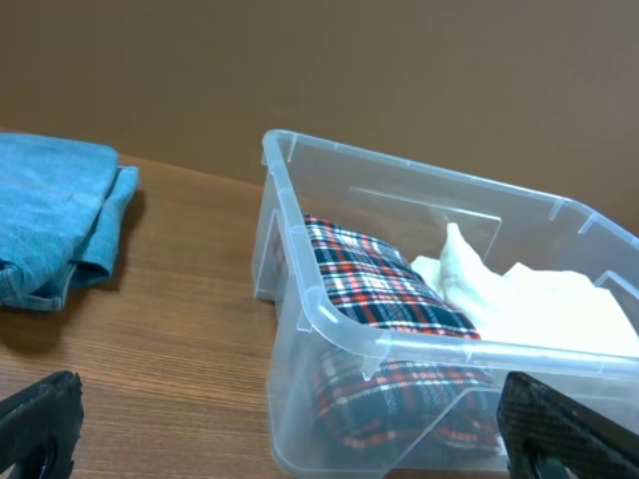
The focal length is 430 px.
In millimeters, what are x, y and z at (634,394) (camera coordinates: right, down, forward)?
(172, 85, 244)

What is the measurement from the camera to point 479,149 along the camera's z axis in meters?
0.622

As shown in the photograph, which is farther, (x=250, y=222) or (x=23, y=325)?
(x=250, y=222)

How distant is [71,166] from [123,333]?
196 millimetres

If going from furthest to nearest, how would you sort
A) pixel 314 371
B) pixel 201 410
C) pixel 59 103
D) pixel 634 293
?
1. pixel 59 103
2. pixel 634 293
3. pixel 201 410
4. pixel 314 371

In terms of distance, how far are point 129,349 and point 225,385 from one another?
0.074 metres

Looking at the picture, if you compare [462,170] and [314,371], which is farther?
[462,170]

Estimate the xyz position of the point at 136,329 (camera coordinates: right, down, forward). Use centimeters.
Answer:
(-13.9, 6.8, 32.0)

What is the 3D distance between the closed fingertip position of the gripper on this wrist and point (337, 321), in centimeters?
9.4

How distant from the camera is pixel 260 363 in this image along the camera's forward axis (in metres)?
0.331

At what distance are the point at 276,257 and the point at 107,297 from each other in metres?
0.141

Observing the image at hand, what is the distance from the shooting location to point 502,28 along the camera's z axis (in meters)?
0.537

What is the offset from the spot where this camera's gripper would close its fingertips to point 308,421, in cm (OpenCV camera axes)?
(0.0, 6.4, 13.8)

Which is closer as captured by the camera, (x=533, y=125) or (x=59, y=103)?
(x=59, y=103)

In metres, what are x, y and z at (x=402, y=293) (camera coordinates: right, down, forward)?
(0.064, 0.042, 0.342)

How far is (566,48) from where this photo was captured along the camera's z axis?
557 millimetres

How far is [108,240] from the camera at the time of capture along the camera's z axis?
1.174 feet

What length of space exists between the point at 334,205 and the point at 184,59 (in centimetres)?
26.9

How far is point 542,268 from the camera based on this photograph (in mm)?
532

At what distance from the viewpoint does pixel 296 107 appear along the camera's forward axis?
56.3 centimetres

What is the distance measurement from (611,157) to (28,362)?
2.463 ft

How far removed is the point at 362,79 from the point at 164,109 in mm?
257

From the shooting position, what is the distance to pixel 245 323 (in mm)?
364

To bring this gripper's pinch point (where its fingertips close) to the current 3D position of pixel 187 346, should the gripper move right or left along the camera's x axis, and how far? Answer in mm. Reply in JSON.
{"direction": "left", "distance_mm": 94}

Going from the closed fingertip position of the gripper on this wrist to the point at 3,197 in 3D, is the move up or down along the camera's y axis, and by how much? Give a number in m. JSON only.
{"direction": "up", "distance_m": 0.068}

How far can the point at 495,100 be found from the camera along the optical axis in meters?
0.586

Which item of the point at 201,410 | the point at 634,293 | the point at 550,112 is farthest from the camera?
the point at 550,112
